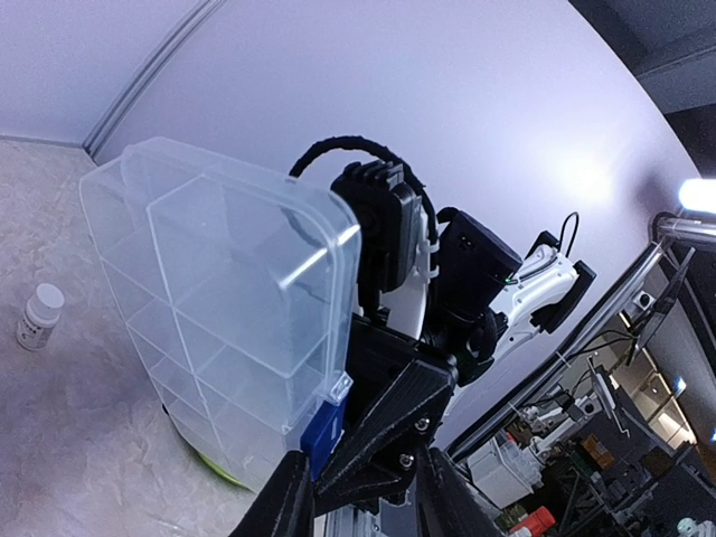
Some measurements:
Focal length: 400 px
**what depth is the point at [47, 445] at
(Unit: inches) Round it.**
9

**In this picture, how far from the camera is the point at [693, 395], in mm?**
3140

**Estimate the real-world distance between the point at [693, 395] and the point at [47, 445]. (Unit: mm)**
5084

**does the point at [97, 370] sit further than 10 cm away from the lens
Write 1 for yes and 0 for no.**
1

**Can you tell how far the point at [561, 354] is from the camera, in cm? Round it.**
74

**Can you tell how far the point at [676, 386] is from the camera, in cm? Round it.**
338

